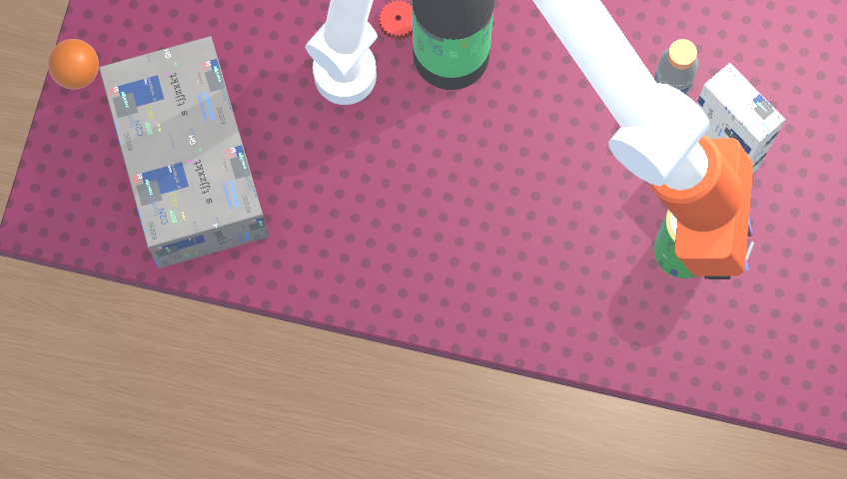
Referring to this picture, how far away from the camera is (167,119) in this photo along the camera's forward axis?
2.056 metres

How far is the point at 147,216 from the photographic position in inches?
79.79

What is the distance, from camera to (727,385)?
2068 mm

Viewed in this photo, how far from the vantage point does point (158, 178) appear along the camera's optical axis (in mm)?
2038

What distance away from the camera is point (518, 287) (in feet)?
6.883

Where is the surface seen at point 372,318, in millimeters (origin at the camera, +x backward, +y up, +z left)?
(-2089, -88, 57)

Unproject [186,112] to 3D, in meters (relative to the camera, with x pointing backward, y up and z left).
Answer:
(-2.058, 0.138, 0.258)

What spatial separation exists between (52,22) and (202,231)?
1.244 metres

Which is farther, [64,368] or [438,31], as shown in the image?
[64,368]

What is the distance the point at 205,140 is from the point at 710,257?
680 mm

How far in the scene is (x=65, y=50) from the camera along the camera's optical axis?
2114mm

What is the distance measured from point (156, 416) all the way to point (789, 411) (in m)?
1.230

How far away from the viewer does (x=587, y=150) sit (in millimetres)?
2141

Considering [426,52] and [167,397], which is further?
[167,397]

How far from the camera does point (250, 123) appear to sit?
2150mm

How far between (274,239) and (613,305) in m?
0.384

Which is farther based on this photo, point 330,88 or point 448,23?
point 330,88
